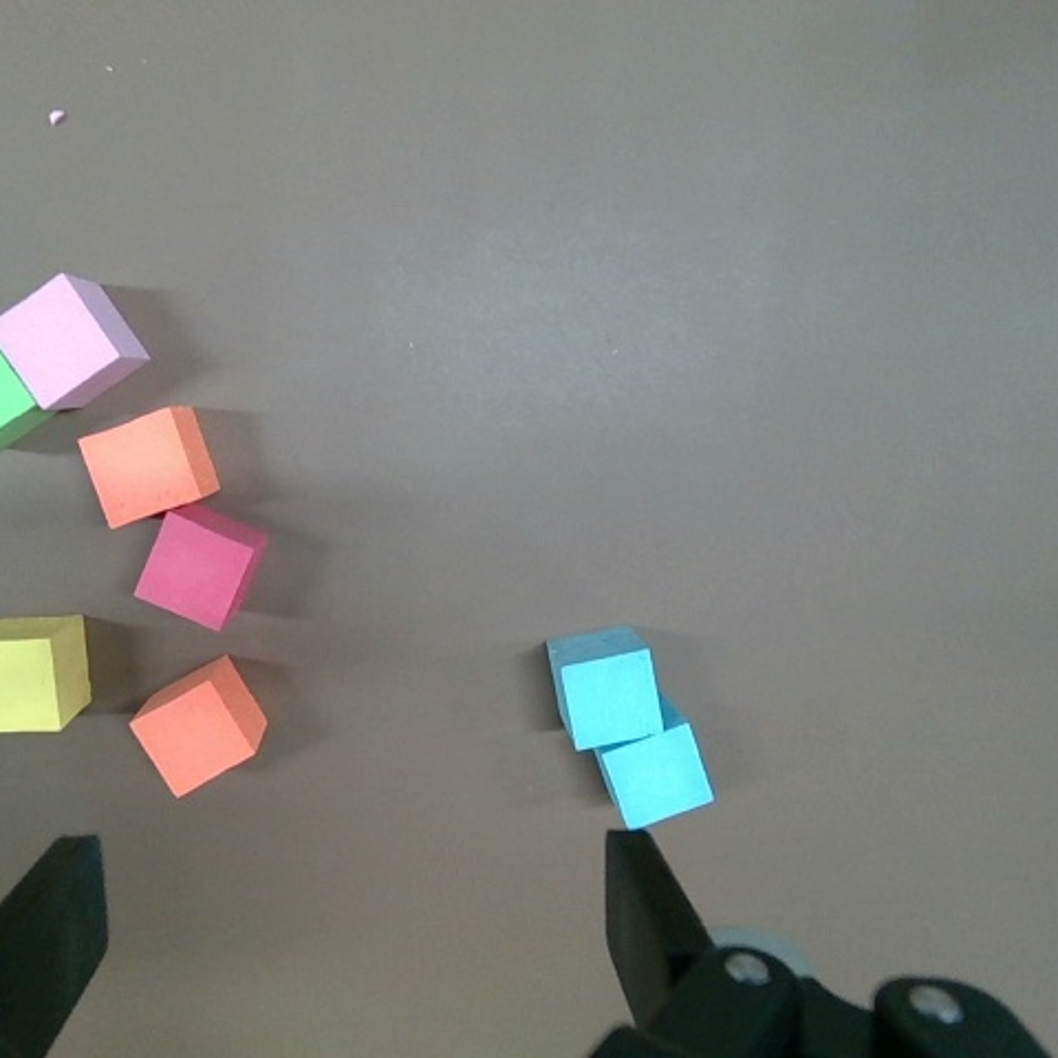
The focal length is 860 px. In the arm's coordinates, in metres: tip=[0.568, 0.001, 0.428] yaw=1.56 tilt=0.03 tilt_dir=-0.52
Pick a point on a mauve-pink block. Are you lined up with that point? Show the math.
Mauve-pink block: at (67, 340)
Spot straight below the gripper: (400, 529)
Error right in the image ≈ -0.198 m
Error up in the image ≈ 0.126 m
Image right, in the arm's axes = (cos(yaw), sin(yaw)) = (cos(1.56), sin(1.56)) = (0.011, 1.000)
Image up, in the arm's axes = (-sin(yaw), cos(yaw)) = (-1.000, 0.011)
Move = error right × image right + error up × image up = -0.198 × (0.011, 1.000) + 0.126 × (-1.000, 0.011) = (-0.128, -0.197) m
Goal = tip + move = (0.568, 0.001) + (-0.128, -0.197) = (0.440, -0.196) m
Distance to move = √((-0.128)² + (-0.197)²) = 0.235 m
Lined up (within 0.02 m)? 0.235 ≥ 0.02, so no
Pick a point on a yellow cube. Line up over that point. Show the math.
Yellow cube: at (23, 662)
Spot straight below the gripper: (400, 529)
Error right in the image ≈ -0.242 m
Error up in the image ≈ -0.075 m
Image right, in the arm's axes = (cos(yaw), sin(yaw)) = (cos(1.56), sin(1.56)) = (0.011, 1.000)
Image up, in the arm's axes = (-sin(yaw), cos(yaw)) = (-1.000, 0.011)
Move = error right × image right + error up × image up = -0.242 × (0.011, 1.000) + (-0.075) × (-1.000, 0.011) = (0.072, -0.243) m
Goal = tip + move = (0.568, 0.001) + (0.072, -0.243) = (0.640, -0.242) m
Distance to move = √(0.072² + (-0.243)²) = 0.253 m
Lined up already (within 0.02 m)? 0.253 ≥ 0.02, so no
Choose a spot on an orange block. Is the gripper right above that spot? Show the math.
Orange block: at (203, 726)
Spot straight below the gripper: (400, 529)
Error right in the image ≈ -0.128 m
Error up in the image ≈ -0.117 m
Image right, in the arm's axes = (cos(yaw), sin(yaw)) = (cos(1.56), sin(1.56)) = (0.011, 1.000)
Image up, in the arm's axes = (-sin(yaw), cos(yaw)) = (-1.000, 0.011)
Move = error right × image right + error up × image up = -0.128 × (0.011, 1.000) + (-0.117) × (-1.000, 0.011) = (0.116, -0.129) m
Goal = tip + move = (0.568, 0.001) + (0.116, -0.129) = (0.684, -0.128) m
Distance to move = √(0.116² + (-0.129)²) = 0.173 m
Lined up (within 0.02 m)? 0.173 ≥ 0.02, so no
